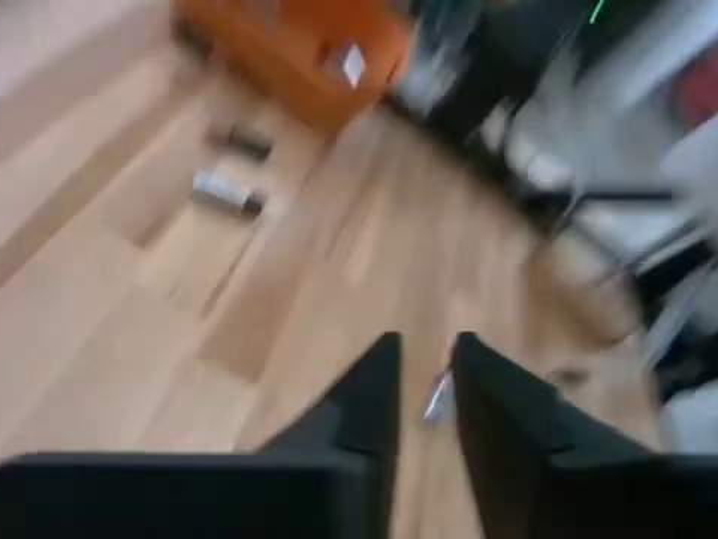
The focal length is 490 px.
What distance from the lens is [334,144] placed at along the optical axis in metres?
0.439

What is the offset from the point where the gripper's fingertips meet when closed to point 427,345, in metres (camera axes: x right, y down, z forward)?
(0.037, 0.039, 0.265)

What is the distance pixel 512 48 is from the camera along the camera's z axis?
18.53 inches

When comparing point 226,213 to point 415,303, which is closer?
point 226,213

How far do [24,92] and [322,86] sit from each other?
0.687 ft

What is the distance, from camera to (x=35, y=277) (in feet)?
0.797

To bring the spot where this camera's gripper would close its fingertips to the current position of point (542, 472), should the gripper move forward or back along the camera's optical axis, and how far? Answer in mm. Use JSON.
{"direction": "back", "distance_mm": 52}

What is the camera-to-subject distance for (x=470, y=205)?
0.523 meters

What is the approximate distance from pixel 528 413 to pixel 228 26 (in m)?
0.415

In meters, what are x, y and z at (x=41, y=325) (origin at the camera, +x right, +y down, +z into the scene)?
(-0.148, 0.026, 0.233)

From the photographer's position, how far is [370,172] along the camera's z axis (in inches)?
17.64

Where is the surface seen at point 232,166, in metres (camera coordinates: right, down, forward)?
(-0.090, -0.073, 0.354)

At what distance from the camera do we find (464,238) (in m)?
0.483

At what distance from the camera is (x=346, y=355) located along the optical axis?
325mm

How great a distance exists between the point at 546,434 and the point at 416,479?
269 mm

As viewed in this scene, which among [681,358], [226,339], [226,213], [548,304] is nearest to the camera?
[226,339]

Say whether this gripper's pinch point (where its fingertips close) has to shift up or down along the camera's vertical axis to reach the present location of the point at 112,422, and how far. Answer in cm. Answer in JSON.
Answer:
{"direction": "down", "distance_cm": 5.1}

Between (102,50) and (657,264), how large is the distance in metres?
0.640

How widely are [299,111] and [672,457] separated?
17.01 inches

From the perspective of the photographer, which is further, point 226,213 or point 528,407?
point 226,213

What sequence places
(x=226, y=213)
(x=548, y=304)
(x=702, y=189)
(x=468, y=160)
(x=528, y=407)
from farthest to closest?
(x=468, y=160)
(x=548, y=304)
(x=702, y=189)
(x=226, y=213)
(x=528, y=407)

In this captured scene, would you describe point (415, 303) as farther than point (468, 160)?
No

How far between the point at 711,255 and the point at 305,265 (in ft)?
1.735

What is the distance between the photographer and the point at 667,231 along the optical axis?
22.47 inches

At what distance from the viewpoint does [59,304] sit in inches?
9.54

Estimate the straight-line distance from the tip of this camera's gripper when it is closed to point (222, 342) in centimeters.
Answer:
19.7

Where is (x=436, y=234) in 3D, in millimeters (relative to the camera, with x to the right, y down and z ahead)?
(74, -33, 457)
